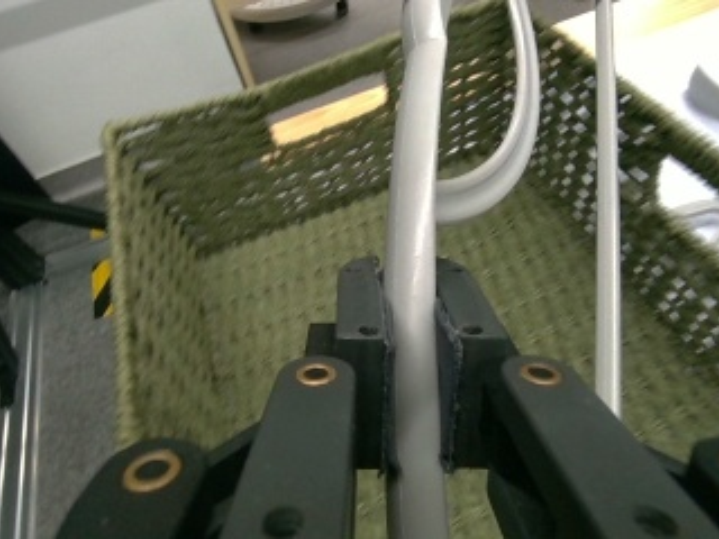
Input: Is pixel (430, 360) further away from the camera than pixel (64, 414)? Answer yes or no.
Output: no
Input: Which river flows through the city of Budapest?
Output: The Danube flows through Budapest.
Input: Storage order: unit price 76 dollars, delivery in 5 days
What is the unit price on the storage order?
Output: 76 dollars
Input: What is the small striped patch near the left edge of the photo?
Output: It looks like a piece of yellow and black hazard tape.
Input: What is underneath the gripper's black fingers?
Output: A green woven basket
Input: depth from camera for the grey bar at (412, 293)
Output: 9.2 cm
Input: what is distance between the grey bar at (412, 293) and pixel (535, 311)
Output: 22.4 cm
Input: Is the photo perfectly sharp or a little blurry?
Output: A little blurry
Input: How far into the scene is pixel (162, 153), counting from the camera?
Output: 29.3 cm
